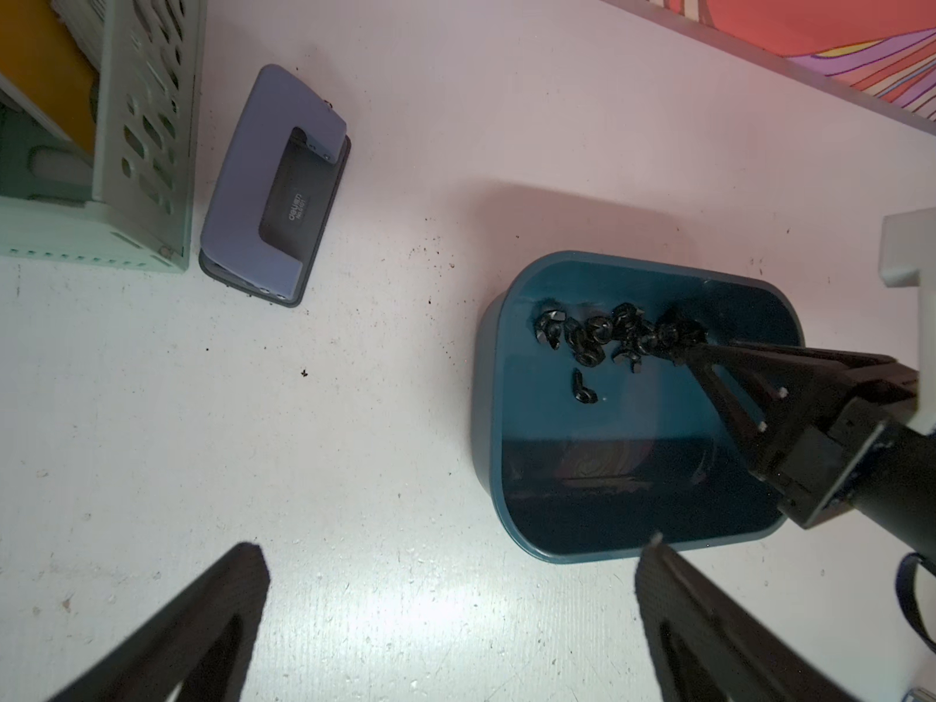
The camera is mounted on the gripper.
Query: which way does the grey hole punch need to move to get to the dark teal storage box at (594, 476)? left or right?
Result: right
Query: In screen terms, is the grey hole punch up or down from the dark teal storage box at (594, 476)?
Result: up
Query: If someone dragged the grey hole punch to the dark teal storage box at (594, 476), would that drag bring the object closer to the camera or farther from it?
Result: farther
